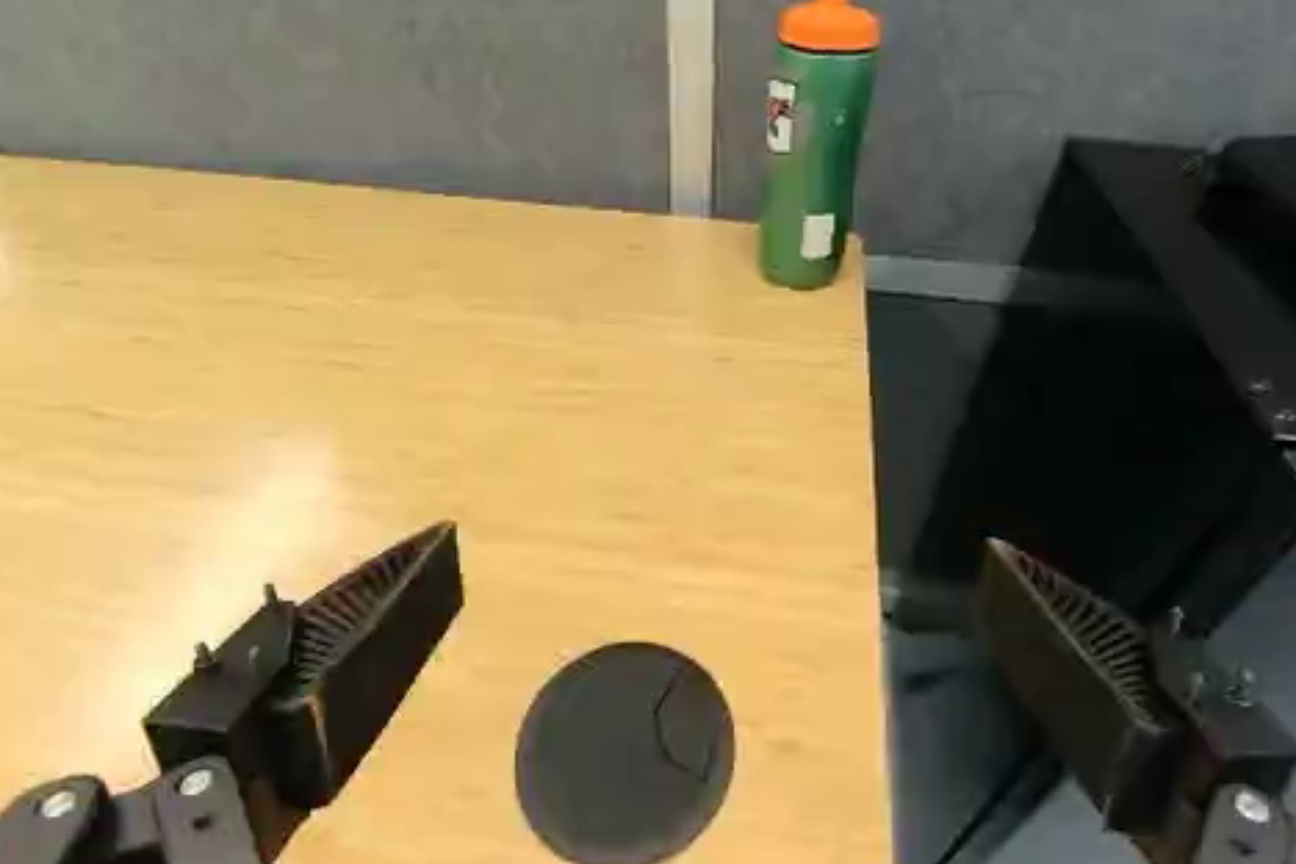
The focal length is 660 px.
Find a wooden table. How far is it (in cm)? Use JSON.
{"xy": [361, 361], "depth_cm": 47.6}
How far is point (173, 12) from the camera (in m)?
0.614
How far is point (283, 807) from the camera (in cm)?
11.2
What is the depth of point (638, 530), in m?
0.377
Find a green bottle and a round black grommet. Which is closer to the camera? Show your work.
Green bottle: at (818, 153), depth ≈ 48.9 cm
Round black grommet: at (627, 757), depth ≈ 28.0 cm
Compare the depths: 28.0 < 48.9
Closer: round black grommet
